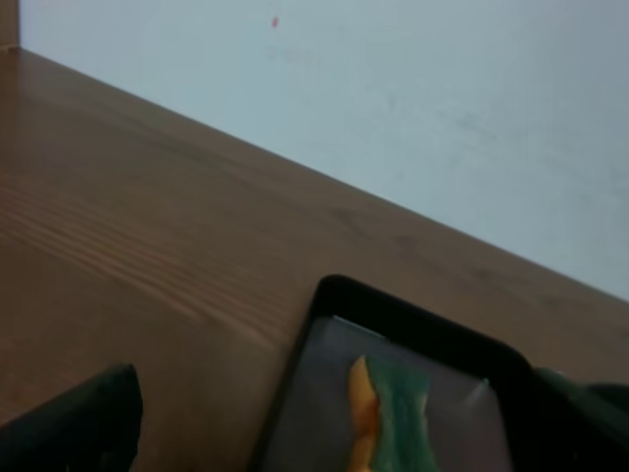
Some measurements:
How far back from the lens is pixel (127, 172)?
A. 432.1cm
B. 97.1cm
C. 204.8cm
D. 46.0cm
D
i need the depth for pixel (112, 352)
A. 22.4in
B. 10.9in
B
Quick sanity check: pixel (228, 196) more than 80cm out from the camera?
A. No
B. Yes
A
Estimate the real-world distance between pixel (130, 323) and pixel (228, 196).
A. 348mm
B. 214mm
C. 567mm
B
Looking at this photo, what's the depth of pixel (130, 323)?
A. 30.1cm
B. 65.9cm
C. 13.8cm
A
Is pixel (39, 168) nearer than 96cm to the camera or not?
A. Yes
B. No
A
